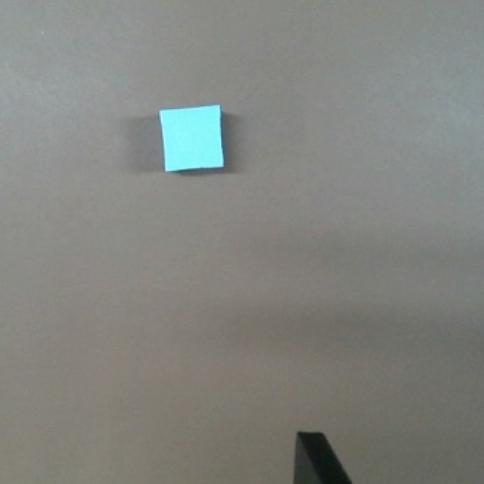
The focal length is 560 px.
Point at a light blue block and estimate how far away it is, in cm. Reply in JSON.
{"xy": [193, 132], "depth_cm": 55.0}
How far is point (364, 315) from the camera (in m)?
0.641
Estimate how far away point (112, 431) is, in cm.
66.7
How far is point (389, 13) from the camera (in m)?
0.590
